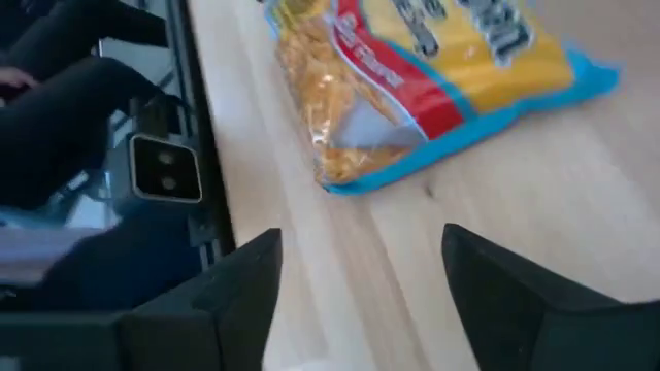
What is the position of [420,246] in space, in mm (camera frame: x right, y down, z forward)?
(39, 26, 143)

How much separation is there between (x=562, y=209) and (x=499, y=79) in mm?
52

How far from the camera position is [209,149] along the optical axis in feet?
0.794

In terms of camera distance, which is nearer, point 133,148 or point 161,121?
point 133,148

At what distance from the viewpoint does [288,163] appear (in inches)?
7.67

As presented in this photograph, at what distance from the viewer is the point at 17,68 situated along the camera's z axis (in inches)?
37.86

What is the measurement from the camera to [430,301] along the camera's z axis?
136 millimetres

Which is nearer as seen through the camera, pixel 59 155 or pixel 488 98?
pixel 488 98

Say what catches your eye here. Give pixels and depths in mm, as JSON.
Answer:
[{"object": "packet", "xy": [413, 82], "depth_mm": 129}]

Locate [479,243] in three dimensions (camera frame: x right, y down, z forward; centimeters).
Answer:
(4.0, 1.5, 8.8)

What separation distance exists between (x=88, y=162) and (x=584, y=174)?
4.295 ft

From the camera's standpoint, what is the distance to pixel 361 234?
0.522 ft

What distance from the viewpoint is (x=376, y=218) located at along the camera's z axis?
0.513ft

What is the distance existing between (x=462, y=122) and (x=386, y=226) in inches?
2.20

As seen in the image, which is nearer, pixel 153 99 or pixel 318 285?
pixel 318 285

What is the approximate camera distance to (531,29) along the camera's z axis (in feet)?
0.383

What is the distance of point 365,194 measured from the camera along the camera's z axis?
16.2 centimetres

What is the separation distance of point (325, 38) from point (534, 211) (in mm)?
116
